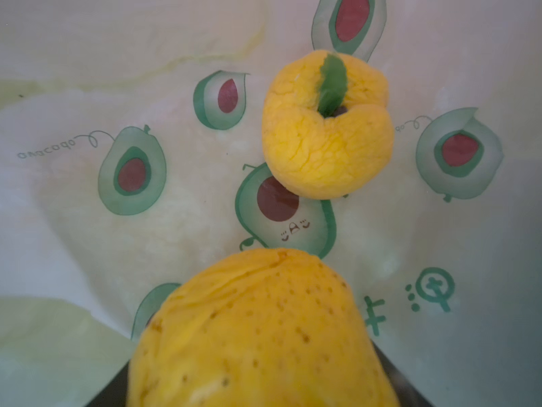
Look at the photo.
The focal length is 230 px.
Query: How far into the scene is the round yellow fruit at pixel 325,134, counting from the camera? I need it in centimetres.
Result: 10.3
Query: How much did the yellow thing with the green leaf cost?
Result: I can't tell its price from the photo.
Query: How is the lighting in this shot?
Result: Rather dim, with darker corners
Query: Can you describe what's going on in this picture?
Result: Two yellow objects that look like fruit are seen over a pale sheet printed with green cartoon avocados. The smaller one is rounded and wrinkled with a green leaf on top, while the nearer one is speckled with brown and cut off by the bottom edge. Dark parts, probably of a gripper, show on either side of the nearer one.
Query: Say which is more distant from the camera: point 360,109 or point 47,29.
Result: point 47,29
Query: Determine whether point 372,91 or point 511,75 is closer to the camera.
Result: point 372,91
